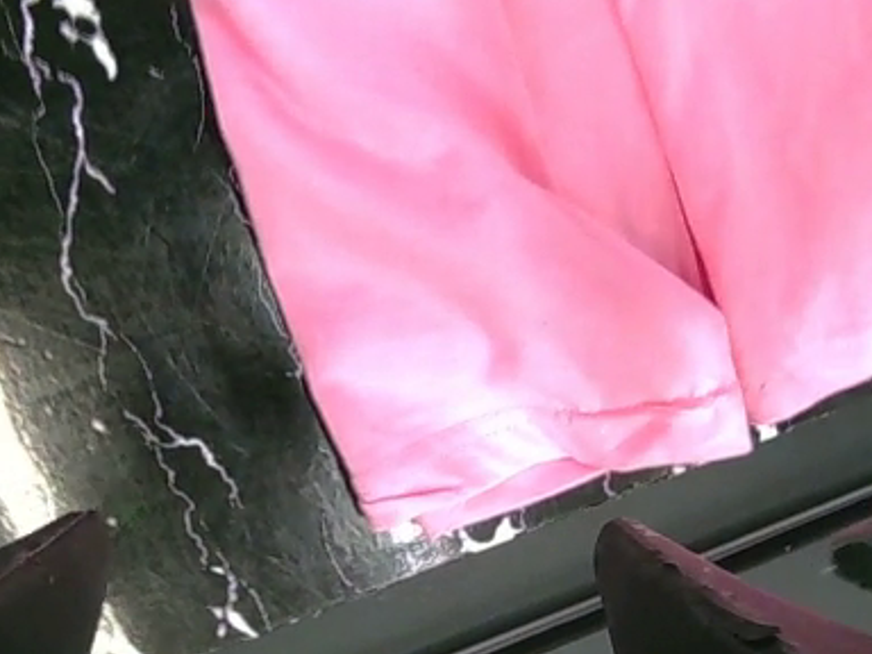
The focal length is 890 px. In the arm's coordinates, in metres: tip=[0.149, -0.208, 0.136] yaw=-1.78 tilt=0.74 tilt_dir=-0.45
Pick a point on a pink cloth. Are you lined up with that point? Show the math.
Pink cloth: pixel (598, 153)
Spot straight below the gripper: (266, 432)
Offset right in the image ≈ 0.102 m
Offset up in the image ≈ 0.087 m
Image right, in the arm's axes = (cos(yaw), sin(yaw)) = (cos(-1.78), sin(-1.78)) = (-0.208, -0.978)
Image up, in the arm's axes = (-sin(yaw), cos(yaw)) = (0.978, -0.208)
Move = offset right * image right + offset up * image up = 0.102 * (-0.208, -0.978) + 0.087 * (0.978, -0.208) = (0.064, -0.118) m
New position = tip + move = (0.149, -0.208) + (0.064, -0.118) = (0.213, -0.326) m
Distance to move = sqrt(0.064^2 + (-0.118)^2) = 0.134 m
Lined up (within 0.02 m)? 0.134 >= 0.02, so no
